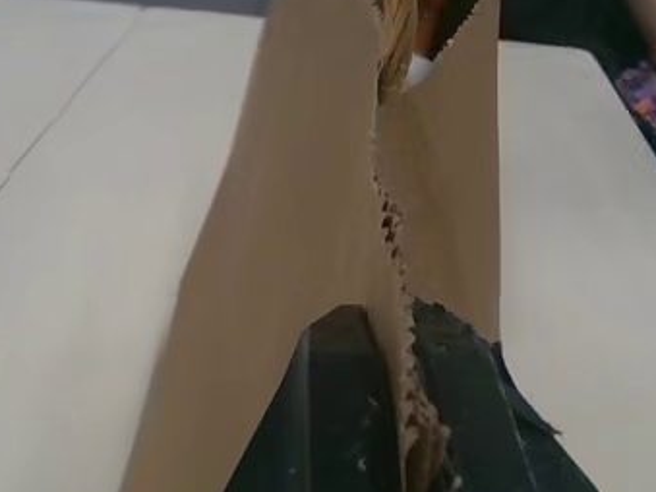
Estimate the distance between the camera and point x=24, y=258. ~348 millimeters
What depth does the camera see point x=527, y=473 at? ~63 millimeters
I want the one farther from the camera, point x=55, y=436 or point x=446, y=481. Point x=55, y=436
Let me know the depth of point x=119, y=59. ~544 millimeters
What's the depth to point x=380, y=341? ~81 millimeters
From the camera, how far is point x=449, y=336? ~78 millimeters
